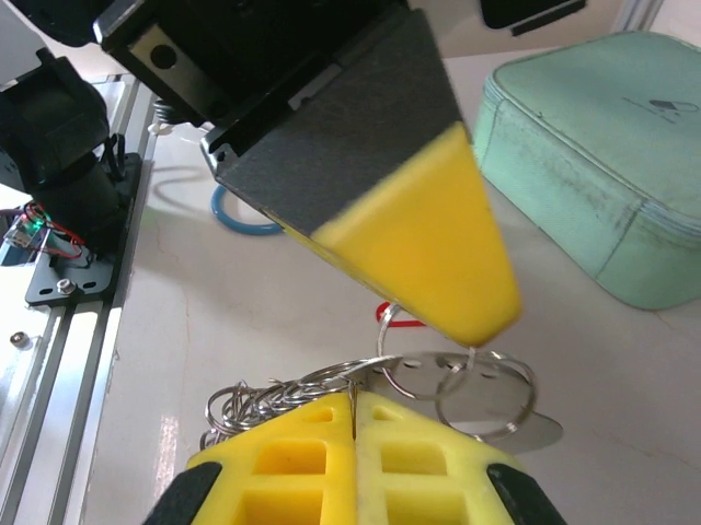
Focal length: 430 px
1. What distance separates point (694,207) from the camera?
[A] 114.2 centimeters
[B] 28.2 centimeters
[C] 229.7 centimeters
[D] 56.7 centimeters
B
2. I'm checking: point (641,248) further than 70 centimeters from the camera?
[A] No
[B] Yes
A
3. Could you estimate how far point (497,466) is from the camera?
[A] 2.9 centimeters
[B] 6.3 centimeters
B
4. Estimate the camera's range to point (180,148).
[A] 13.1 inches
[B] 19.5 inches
B
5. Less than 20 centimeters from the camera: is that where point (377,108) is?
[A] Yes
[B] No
A
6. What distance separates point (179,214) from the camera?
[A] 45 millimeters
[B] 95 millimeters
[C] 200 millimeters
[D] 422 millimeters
D
